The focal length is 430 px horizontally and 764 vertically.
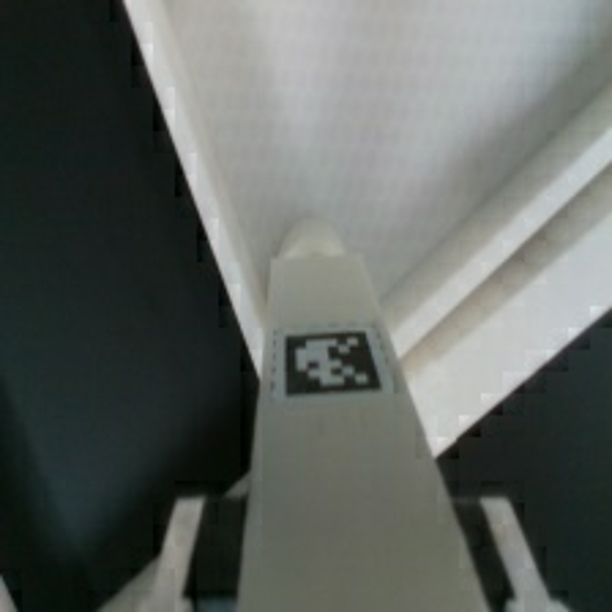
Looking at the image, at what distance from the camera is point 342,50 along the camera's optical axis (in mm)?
172

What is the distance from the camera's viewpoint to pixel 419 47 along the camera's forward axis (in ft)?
0.57

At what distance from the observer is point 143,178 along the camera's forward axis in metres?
0.18

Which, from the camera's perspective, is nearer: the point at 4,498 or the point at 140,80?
the point at 140,80

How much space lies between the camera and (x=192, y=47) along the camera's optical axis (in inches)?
6.64

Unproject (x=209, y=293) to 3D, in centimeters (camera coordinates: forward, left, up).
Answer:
(18.6, 4.4, 0.2)

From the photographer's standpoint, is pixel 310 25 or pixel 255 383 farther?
pixel 255 383

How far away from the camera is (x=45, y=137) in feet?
0.57

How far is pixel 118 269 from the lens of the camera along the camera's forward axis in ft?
0.60

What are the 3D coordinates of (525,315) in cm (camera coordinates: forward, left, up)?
(16.2, -8.1, -0.3)

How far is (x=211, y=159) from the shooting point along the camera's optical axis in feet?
0.55

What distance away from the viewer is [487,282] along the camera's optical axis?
6.56 inches

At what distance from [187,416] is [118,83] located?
83 mm

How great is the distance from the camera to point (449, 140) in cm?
17.8

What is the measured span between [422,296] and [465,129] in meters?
0.05

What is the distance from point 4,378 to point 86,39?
0.09 m

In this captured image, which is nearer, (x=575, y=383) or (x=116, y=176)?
(x=116, y=176)

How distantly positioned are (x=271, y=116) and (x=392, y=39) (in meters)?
0.05

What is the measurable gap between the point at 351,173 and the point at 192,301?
0.07m

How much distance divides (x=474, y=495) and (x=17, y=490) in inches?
8.27

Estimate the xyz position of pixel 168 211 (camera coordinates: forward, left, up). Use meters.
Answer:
(0.180, 0.059, 0.021)
